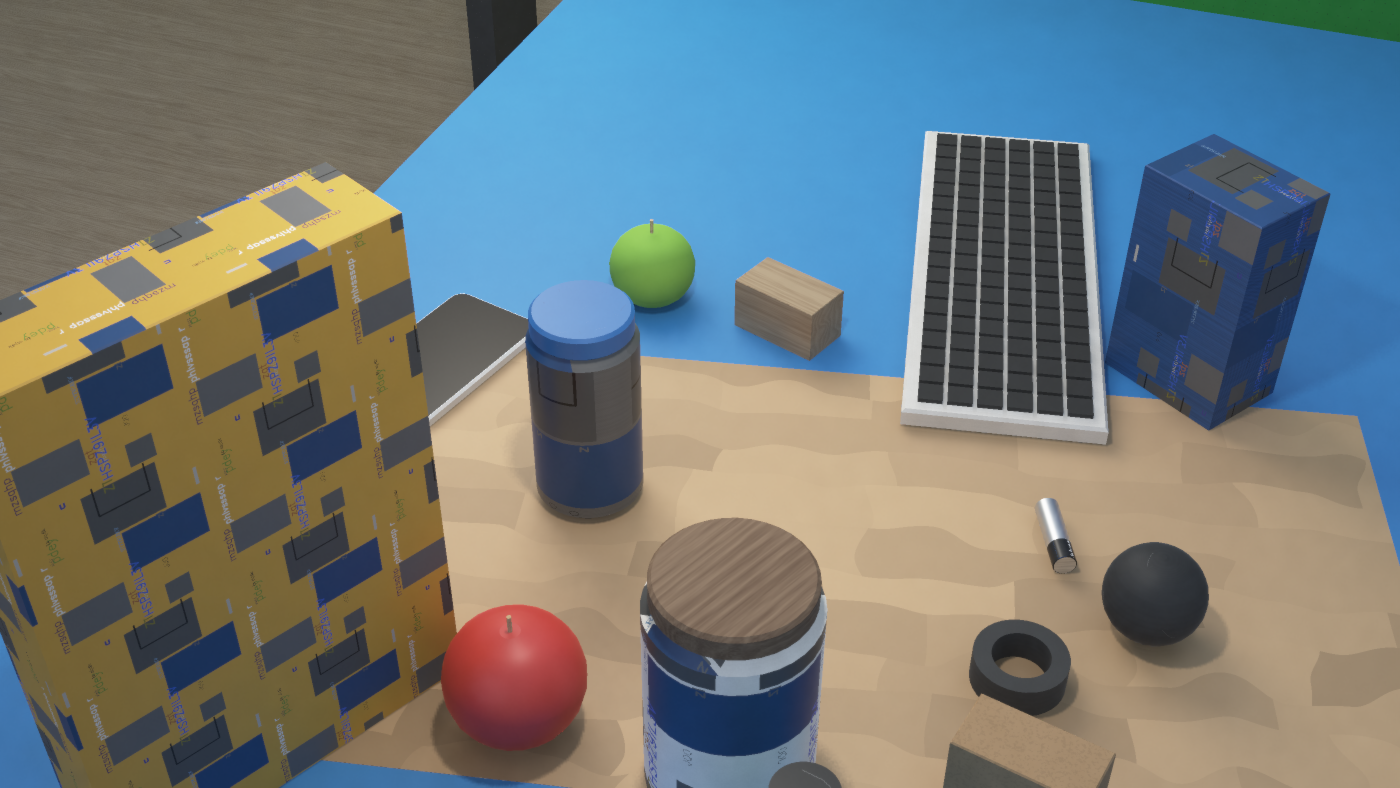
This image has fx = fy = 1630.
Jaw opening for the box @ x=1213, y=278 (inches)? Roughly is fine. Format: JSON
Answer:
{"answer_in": 4}
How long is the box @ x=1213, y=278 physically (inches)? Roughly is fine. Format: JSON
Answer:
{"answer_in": 7}
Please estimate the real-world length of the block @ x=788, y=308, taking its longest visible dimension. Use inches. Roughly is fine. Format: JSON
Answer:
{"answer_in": 3}
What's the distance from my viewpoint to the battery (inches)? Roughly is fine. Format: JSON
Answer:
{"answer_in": 37}
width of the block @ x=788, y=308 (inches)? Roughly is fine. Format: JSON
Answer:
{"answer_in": 2}
